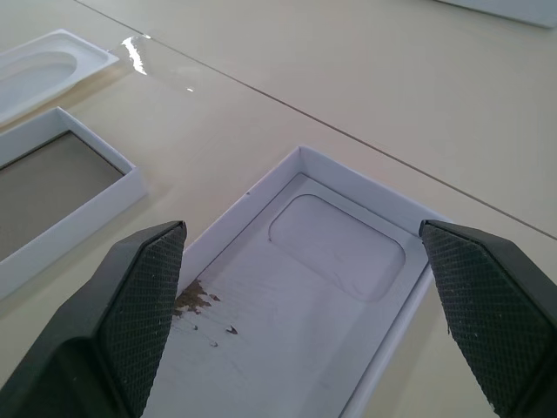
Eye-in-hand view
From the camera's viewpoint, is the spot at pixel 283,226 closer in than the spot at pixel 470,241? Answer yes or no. No.
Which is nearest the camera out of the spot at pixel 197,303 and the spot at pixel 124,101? The spot at pixel 197,303.
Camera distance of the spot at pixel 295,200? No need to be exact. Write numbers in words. Twenty-one centimetres.
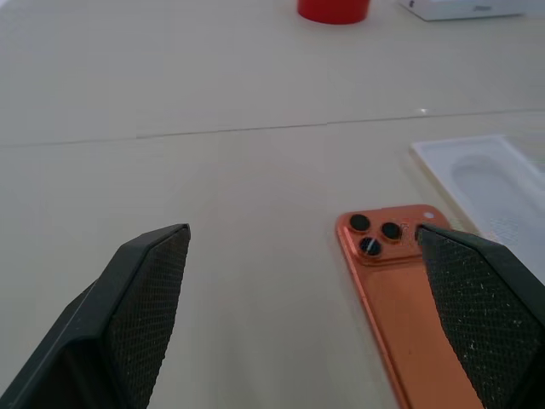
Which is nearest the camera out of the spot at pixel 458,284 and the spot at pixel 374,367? The spot at pixel 458,284.
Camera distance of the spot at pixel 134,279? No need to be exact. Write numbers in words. Seven centimetres.
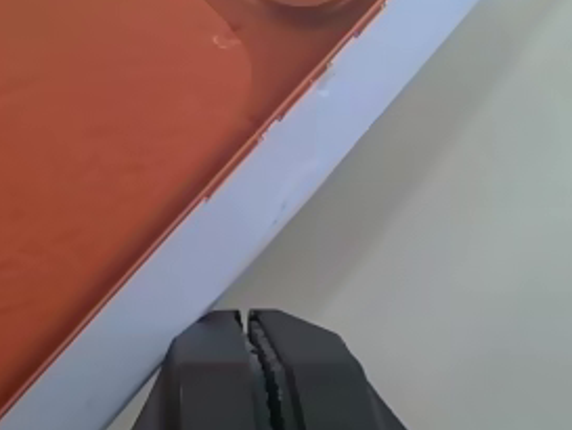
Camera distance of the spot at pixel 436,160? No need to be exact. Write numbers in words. Fifteen centimetres.
